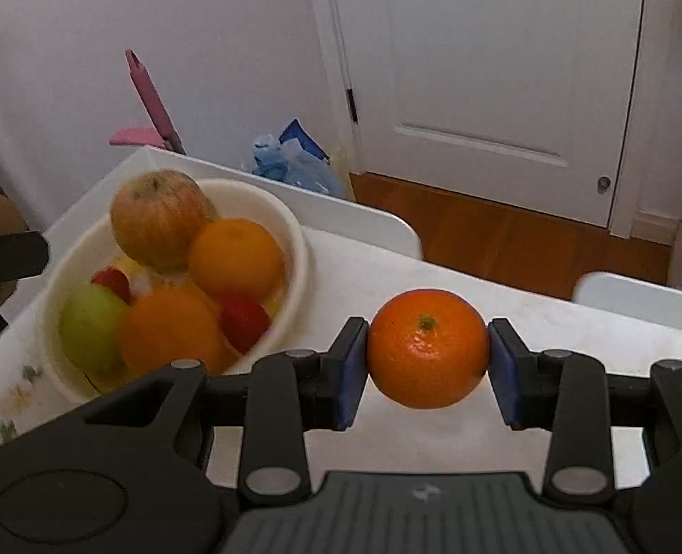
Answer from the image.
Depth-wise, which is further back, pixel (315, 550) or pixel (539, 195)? Pixel (539, 195)
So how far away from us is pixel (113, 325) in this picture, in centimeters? Approx. 29.5 centimeters
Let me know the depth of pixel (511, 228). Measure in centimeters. Approx. 137.5 centimeters
